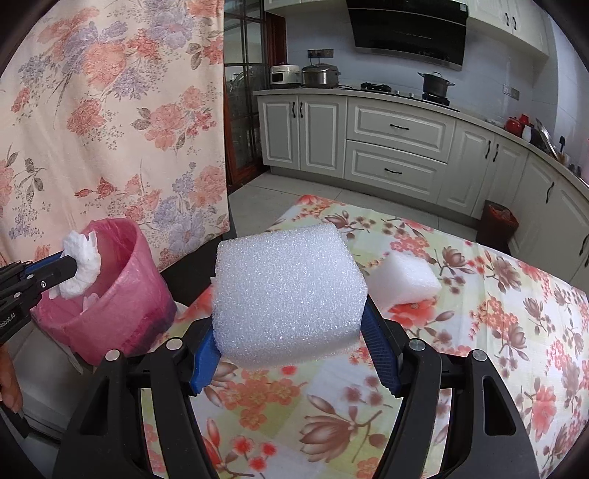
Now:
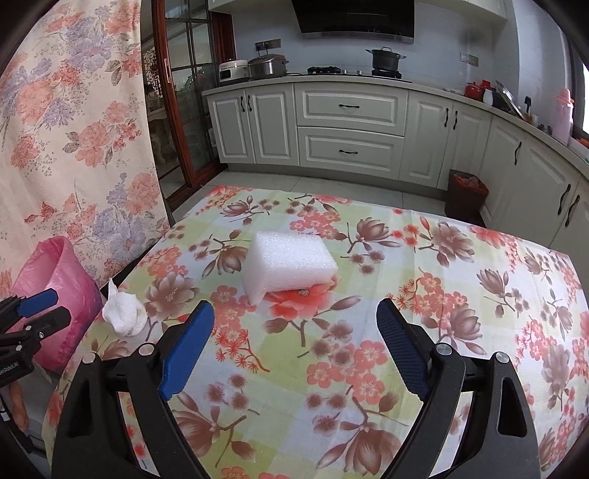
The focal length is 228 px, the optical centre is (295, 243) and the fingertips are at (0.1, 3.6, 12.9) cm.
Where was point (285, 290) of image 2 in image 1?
[406, 303]
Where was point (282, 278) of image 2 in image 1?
[412, 293]
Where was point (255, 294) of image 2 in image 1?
[386, 305]
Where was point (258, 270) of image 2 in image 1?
[398, 285]
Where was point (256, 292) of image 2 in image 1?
[389, 303]
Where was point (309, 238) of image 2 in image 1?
[418, 261]
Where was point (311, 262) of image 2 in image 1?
[429, 282]
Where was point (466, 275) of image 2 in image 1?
[516, 300]
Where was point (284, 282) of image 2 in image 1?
[410, 297]
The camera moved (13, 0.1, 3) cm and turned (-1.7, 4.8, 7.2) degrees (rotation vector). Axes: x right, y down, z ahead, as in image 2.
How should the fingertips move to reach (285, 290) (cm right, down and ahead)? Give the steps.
Match in image 1: (406, 303)
Lens distortion: too large to triangulate
Estimated depth ≈ 22.7 cm
Right of the camera = (x - centre x) * depth / focal length = (285 - 295) * 22.7 / 228 = -1.0 cm
Down from the camera = (y - centre y) * depth / focal length = (290 - 243) * 22.7 / 228 = 4.7 cm
From the fingertips = (right, down, depth) - fingertips = (-1.0, 4.7, 22.7) - (0.1, 3.6, 12.9) = (-1.1, 1.1, 9.8) cm
Between the fingers? no
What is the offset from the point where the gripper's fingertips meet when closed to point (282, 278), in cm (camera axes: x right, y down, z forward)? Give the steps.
Match in image 1: (412, 293)
Lens distortion: too large to triangulate
Estimated depth ≈ 21.1 cm
Right of the camera = (x - centre x) * depth / focal length = (282 - 295) * 21.1 / 228 = -1.2 cm
Down from the camera = (y - centre y) * depth / focal length = (278 - 243) * 21.1 / 228 = 3.2 cm
From the fingertips = (right, down, depth) - fingertips = (-1.2, 3.2, 21.1) - (0.1, 3.6, 12.9) = (-1.3, -0.4, 8.2) cm
Between the fingers? no
